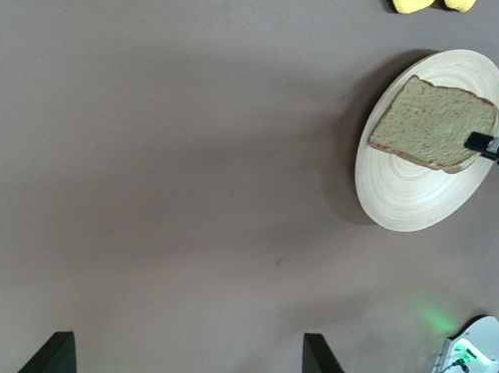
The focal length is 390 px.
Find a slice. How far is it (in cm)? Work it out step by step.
Position in the image: (425, 126)
Edges: (420, 164), (450, 87)
Apparent span = sqrt((450 - 420)^2 + (164 - 87)^2) = 83 px
Physical span ≈ 11.7 cm
Depth = focal length * physical span / apparent span = 390 * 11.7 / 83 = 55.0 cm
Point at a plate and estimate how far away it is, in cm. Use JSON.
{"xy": [405, 196], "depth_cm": 67.8}
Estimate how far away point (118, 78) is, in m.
0.45
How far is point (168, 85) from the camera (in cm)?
47.4
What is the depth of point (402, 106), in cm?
55.6
